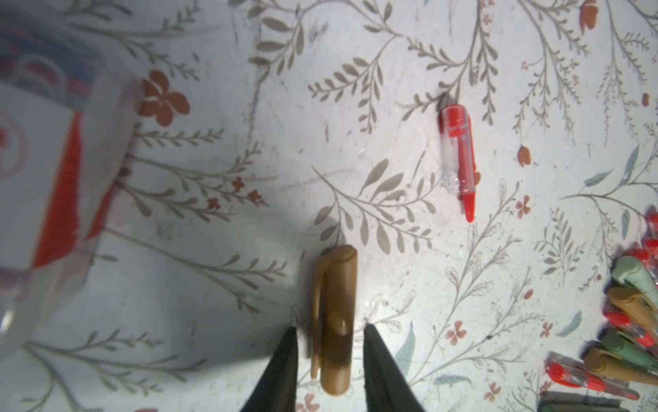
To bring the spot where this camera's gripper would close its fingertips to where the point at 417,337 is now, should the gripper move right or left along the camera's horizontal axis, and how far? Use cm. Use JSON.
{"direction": "right", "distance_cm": 4.6}

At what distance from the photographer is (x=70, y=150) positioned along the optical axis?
4.7 centimetres

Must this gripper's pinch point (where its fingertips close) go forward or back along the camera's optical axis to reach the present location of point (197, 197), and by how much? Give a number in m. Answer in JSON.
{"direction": "back", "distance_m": 0.019}

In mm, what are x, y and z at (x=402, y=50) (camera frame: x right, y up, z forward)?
(29, 57, 90)

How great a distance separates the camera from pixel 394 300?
0.363 ft

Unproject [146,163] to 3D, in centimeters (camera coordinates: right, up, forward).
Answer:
(-5.6, 1.2, 7.1)

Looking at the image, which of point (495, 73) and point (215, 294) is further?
point (495, 73)

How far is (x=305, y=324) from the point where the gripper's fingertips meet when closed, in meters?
0.011

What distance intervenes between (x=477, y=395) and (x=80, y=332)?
0.659 feet

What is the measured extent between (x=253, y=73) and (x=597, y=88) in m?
0.186

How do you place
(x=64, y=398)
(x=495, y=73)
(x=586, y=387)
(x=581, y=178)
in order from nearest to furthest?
1. (x=64, y=398)
2. (x=495, y=73)
3. (x=581, y=178)
4. (x=586, y=387)

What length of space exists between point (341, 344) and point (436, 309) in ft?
0.196

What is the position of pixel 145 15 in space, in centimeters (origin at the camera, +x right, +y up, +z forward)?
(-5.2, 5.0, 6.5)

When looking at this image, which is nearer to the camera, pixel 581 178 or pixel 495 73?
pixel 495 73

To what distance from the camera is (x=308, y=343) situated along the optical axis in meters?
0.100

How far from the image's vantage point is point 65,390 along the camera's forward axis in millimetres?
74

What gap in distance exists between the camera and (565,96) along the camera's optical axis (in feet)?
0.404

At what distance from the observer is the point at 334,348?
90 millimetres

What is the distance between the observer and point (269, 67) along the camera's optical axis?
0.251ft

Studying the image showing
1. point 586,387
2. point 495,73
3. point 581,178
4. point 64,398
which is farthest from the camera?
point 586,387

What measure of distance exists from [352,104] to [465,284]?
10.6 cm

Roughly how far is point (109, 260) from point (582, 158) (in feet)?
0.762

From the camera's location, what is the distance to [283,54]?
7.7 centimetres

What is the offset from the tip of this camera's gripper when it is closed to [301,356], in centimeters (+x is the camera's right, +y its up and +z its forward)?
(-1.2, -1.0, 0.4)

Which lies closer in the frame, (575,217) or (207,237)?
(207,237)

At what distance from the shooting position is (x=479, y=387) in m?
0.144

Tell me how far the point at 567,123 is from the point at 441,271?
106 millimetres
